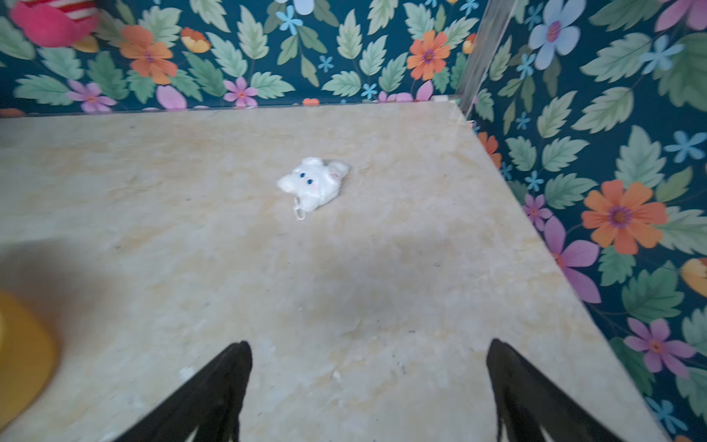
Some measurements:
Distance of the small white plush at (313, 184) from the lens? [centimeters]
The depth is 33.6cm.
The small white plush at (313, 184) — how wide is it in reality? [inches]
Looks like 3.6in.
